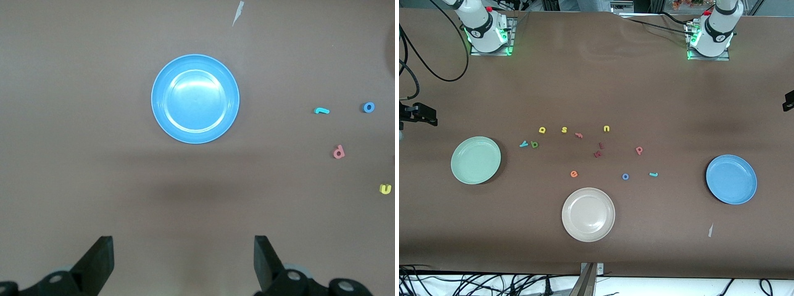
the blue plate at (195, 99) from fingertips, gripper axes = Right by 0.0 cm, then up by 14.7 cm, then forward by 40.2 cm
